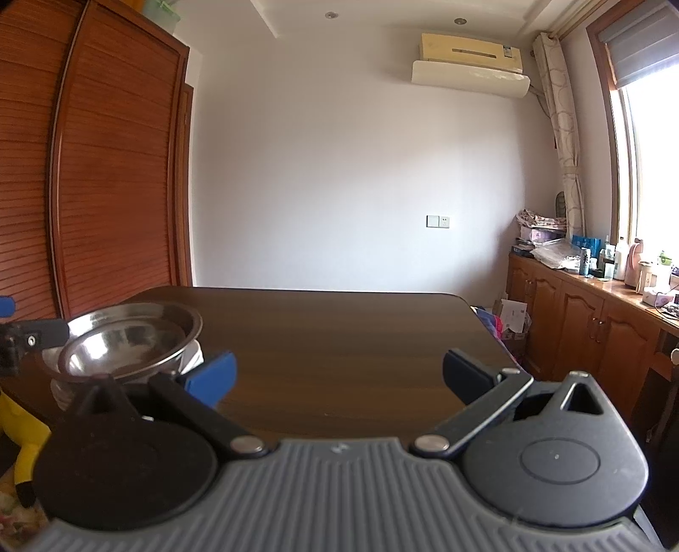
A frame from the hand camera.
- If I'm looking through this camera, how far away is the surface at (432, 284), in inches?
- 88.8 inches.
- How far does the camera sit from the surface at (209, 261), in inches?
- 96.7 inches.
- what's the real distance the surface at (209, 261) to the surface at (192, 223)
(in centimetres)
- 36.2 centimetres.
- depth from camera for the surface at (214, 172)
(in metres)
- 2.283 metres.
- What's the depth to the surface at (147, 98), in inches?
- 39.8 inches.
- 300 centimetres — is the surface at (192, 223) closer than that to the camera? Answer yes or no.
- Yes.
